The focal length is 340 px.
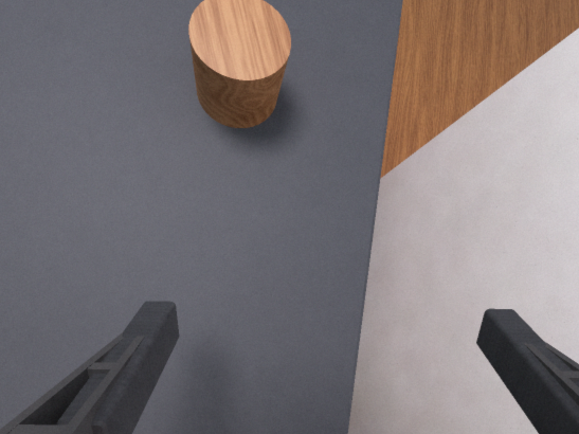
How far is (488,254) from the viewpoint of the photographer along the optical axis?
17.74 inches

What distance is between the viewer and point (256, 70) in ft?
0.410

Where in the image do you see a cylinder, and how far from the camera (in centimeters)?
[238,57], 12.5 centimeters

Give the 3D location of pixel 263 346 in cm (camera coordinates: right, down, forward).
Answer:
(-1.1, 5.2, 13.9)

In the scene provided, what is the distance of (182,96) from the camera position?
156 mm

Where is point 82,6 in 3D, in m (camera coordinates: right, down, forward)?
(-0.091, -0.092, 0.157)

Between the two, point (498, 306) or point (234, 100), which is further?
point (498, 306)

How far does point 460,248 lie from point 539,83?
0.241 m

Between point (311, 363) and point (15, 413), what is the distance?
10.4 cm

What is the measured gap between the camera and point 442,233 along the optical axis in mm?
565

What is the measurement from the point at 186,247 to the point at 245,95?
0.064m

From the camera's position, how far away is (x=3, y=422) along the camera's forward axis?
0.119m

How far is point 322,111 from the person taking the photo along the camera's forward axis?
16.8cm

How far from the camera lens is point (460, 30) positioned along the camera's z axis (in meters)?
1.148

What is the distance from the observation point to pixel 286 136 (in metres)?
0.161
